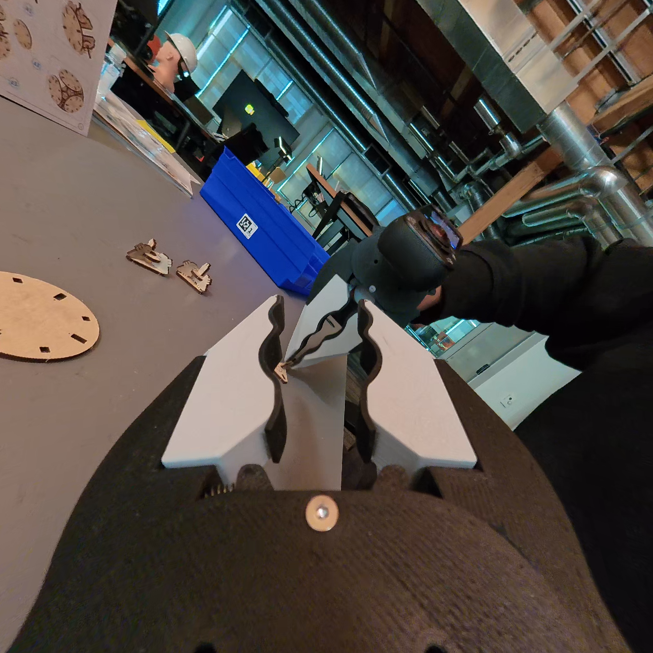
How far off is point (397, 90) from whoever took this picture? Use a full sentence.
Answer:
Point (397, 90) sits 4.05 m from the camera.
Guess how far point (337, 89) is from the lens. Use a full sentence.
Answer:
Along the camera's viewing axis, point (337, 89) is 4.82 m out.
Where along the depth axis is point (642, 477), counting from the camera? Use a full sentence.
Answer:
Seen from the camera, point (642, 477) lies at a depth of 0.18 m.
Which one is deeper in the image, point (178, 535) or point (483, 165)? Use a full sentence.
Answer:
Of point (483, 165) and point (178, 535), the more distant from the viewpoint is point (483, 165).
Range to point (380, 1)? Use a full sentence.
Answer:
Point (380, 1) is at a depth of 3.29 m.
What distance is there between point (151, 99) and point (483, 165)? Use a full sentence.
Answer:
distance from point (151, 99) to point (483, 165) is roughly 3.49 m
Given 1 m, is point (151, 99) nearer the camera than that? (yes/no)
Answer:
No
